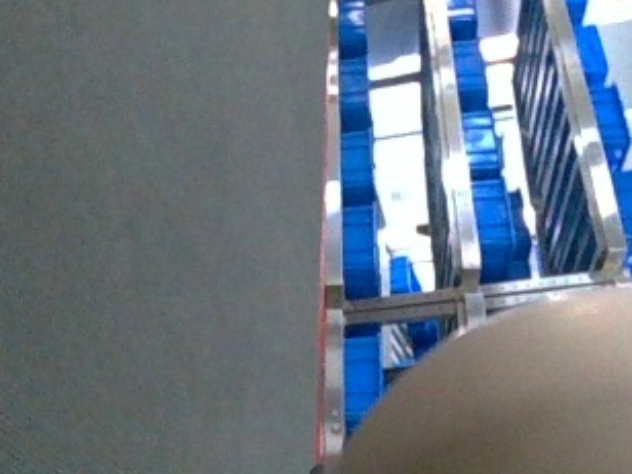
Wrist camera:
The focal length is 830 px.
3D distance between the spot at <187, 103> and the spot at <526, 440>:
16.5 in
3D distance between the spot at <148, 431> and the spot at <212, 325>:
4.5 in
3D distance between the spot at <70, 319> and the spot at <612, 433>:
10.0 in
